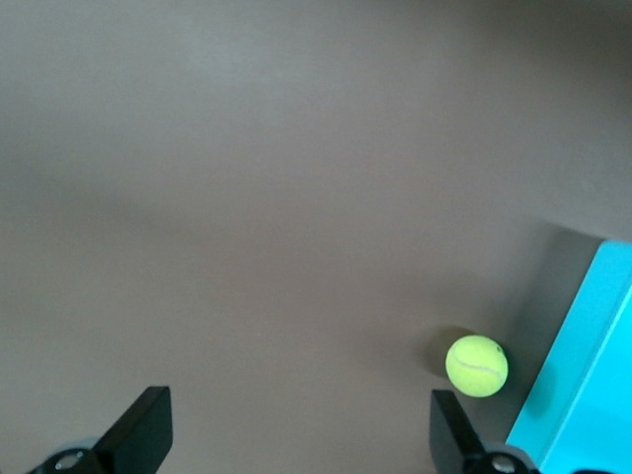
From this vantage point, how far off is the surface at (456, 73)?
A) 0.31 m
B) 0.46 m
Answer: B) 0.46 m
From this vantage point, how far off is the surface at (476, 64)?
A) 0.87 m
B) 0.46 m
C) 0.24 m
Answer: B) 0.46 m
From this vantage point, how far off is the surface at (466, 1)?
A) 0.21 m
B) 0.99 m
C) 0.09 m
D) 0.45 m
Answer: D) 0.45 m
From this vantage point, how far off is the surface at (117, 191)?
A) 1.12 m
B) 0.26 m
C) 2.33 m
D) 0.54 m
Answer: D) 0.54 m
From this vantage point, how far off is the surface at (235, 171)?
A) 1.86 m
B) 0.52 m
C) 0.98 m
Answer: B) 0.52 m
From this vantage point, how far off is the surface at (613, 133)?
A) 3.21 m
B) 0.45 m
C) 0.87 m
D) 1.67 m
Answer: B) 0.45 m
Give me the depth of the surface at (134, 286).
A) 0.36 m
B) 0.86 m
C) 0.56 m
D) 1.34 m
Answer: C) 0.56 m
